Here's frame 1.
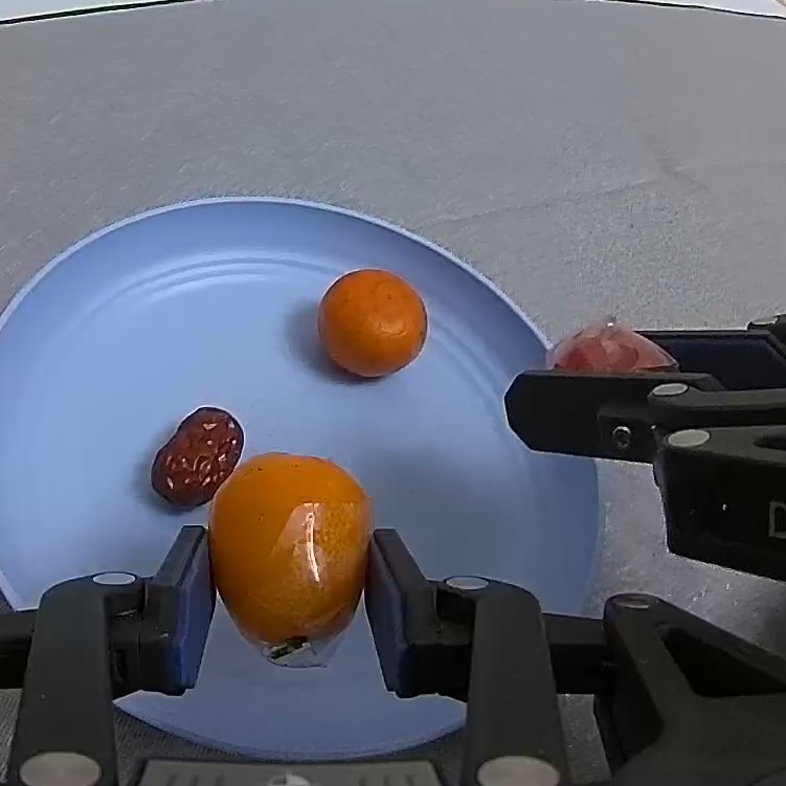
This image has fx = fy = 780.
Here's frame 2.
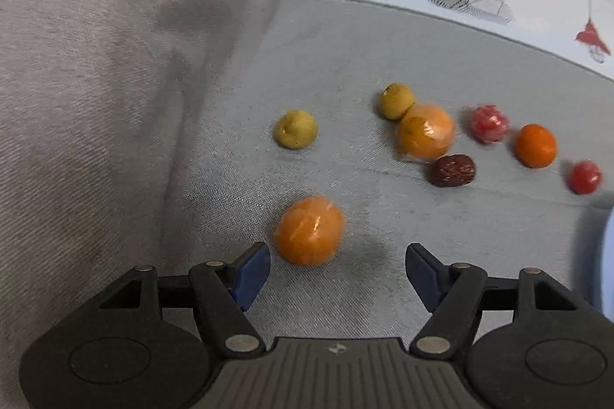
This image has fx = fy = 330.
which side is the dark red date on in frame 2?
right
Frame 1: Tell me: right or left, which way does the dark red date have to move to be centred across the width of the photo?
right
